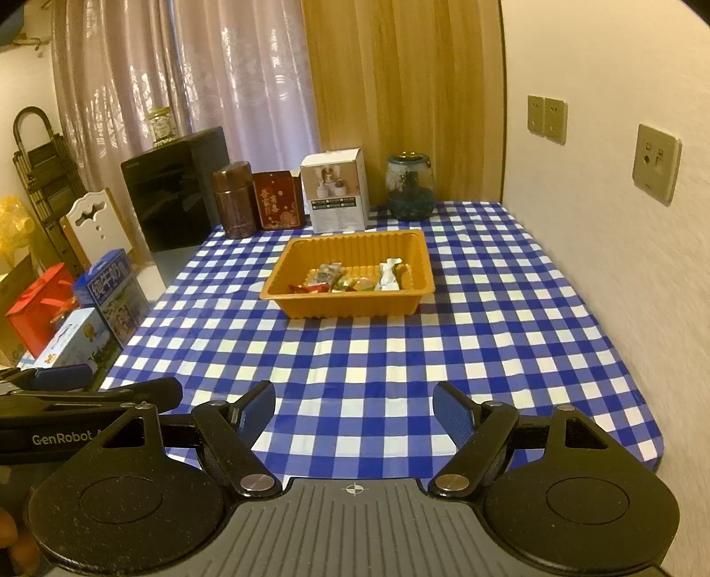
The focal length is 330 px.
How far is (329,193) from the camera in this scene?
764mm

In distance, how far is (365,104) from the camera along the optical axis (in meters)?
0.75

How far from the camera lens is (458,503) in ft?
0.17

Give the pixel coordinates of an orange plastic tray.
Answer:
(422, 262)

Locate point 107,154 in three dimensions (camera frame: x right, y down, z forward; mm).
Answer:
(-1613, -998, 1541)

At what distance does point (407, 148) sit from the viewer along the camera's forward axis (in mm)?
822

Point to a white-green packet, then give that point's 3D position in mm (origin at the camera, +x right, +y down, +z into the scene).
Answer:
[388, 275], at (62, -57, 597)

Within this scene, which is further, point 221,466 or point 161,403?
point 161,403

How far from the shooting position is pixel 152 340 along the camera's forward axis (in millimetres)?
549

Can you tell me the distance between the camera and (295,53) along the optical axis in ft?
4.17

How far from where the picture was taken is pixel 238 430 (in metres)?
0.09

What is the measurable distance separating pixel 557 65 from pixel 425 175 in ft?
1.40

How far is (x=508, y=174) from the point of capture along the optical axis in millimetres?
819

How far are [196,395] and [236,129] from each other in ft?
5.26

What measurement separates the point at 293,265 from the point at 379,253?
0.569ft

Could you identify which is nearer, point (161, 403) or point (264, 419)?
point (264, 419)

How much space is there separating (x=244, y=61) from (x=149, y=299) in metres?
1.28

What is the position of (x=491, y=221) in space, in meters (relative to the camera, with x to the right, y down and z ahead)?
(0.358, -0.222, 0.792)

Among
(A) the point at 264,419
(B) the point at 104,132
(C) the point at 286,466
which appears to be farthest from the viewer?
(B) the point at 104,132
